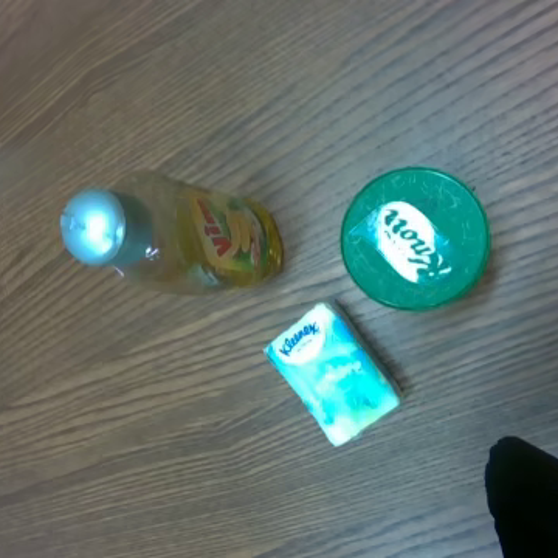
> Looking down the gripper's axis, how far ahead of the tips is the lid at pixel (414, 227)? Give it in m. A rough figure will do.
I'd say 0.14 meters.
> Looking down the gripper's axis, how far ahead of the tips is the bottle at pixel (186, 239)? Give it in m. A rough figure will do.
I'd say 0.14 meters.
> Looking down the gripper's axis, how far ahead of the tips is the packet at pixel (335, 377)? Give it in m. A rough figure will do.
I'd say 0.17 meters.
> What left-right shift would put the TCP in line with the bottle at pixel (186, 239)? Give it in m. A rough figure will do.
It's 0.03 meters to the left.
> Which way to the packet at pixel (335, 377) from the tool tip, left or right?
Right, as far as I can tell.
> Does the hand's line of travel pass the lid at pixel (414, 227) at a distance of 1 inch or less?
No
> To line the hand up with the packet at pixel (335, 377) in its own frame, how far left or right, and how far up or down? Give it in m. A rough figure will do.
It's 0.05 meters to the right and 0.11 meters down.
